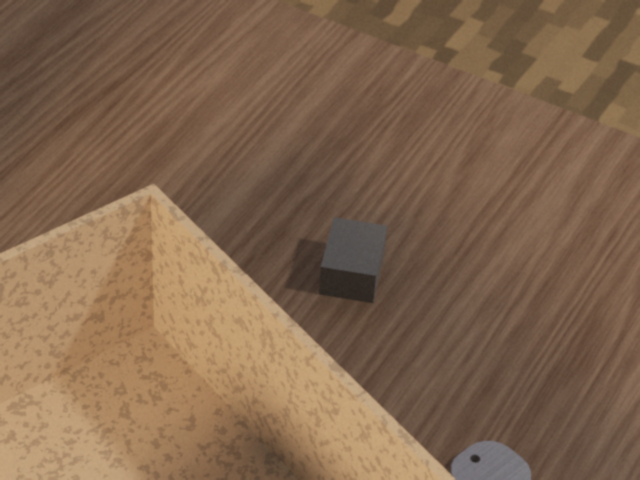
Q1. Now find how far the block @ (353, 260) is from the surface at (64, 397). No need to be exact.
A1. 5 inches

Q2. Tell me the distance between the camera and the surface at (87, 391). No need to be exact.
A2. 27 inches

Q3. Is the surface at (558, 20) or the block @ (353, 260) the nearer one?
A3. the block @ (353, 260)

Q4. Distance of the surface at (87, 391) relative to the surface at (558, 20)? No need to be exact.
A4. 61 inches

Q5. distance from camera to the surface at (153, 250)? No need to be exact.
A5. 27 inches

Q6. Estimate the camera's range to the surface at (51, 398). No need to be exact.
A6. 27 inches

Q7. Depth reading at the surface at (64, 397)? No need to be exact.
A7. 27 inches

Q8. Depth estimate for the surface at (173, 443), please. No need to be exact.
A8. 26 inches

